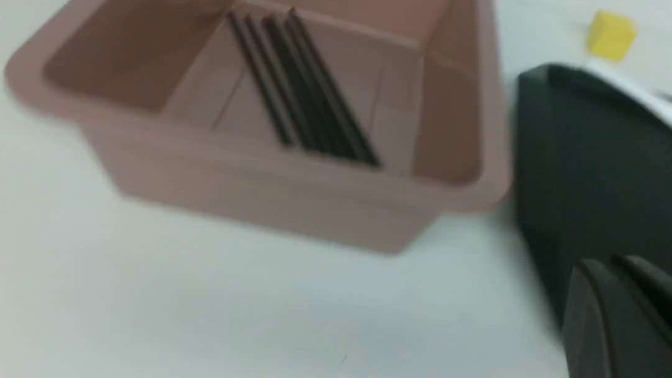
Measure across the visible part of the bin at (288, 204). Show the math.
Real size ≈ 23.5 cm
Edge pixels: (12, 92), (503, 92)
Apparent size = 503 - 12 = 491 px
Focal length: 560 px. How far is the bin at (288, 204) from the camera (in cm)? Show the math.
Depth = focal length · real size / apparent size = 560 · 23.5 / 491 = 26.8 cm
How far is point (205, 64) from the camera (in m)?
0.405
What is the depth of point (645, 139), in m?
0.479
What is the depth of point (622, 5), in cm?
63.2
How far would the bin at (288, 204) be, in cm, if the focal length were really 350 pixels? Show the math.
Depth = focal length · real size / apparent size = 350 · 23.5 / 491 = 16.8 cm
